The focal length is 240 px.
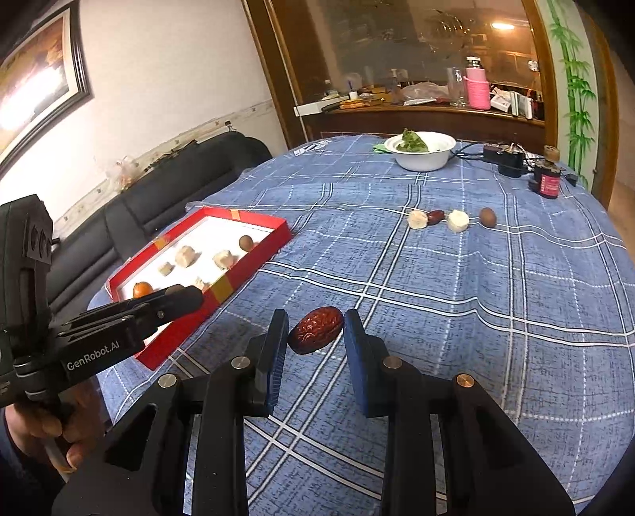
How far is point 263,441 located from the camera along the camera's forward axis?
0.138 metres

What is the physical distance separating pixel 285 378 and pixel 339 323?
0.317ft

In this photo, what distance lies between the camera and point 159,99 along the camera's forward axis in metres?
1.036

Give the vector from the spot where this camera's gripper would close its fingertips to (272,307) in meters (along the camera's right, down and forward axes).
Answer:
(-0.044, 0.014, 0.117)

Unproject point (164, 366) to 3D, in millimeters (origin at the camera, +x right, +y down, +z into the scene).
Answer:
(-161, 116, 209)

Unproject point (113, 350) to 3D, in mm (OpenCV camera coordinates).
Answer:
(-94, 43, 80)

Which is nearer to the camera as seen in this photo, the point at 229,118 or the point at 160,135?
the point at 160,135

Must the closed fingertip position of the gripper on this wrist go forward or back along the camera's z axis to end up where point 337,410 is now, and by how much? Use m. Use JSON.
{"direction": "forward", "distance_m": 0.019}

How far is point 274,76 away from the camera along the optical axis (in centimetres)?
120.5

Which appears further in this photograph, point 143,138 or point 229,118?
point 229,118

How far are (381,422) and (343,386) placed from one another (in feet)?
0.136

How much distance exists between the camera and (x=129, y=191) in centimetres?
102.9

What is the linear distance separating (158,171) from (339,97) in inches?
42.20

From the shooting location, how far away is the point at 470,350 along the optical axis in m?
0.152

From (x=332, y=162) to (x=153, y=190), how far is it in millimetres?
1053

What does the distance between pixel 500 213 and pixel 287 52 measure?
1.355 m

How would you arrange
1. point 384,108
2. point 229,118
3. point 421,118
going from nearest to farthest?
point 421,118, point 384,108, point 229,118

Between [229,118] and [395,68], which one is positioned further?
[229,118]

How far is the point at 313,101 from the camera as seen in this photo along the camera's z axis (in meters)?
1.166

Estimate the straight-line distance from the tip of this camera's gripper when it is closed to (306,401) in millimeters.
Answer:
77

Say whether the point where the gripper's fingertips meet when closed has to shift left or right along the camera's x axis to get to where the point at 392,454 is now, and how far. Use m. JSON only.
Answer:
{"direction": "right", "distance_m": 0.017}

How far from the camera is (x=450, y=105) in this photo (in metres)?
0.636

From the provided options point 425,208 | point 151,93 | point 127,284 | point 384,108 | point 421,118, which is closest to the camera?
point 425,208

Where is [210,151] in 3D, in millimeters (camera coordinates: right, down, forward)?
(-610, -633, 1245)

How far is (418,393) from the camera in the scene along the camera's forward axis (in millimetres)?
58

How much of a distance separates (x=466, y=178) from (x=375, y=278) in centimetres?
30.6

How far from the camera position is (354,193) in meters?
0.405
